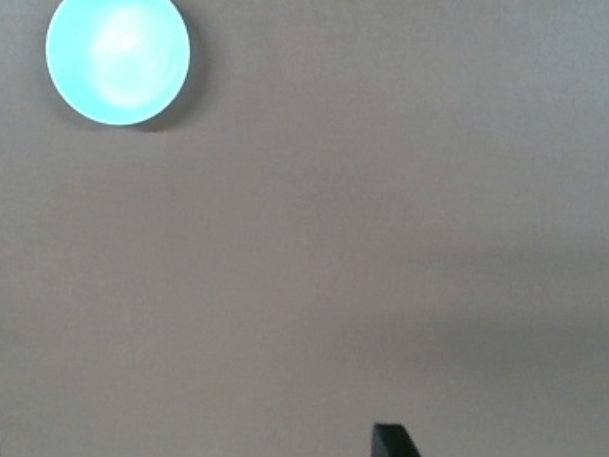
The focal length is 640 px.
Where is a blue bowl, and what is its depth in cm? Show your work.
Location: (118, 49)
Edges: (45, 50), (190, 50)
Apparent span = 190 − 45 = 145 px
Real span ≈ 12.2 cm
Depth = focal length × real span / apparent span = 640 × 12.2 / 145 = 53.8 cm
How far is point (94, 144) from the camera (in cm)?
57.7
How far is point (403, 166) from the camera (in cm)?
56.8
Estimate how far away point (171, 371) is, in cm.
61.1
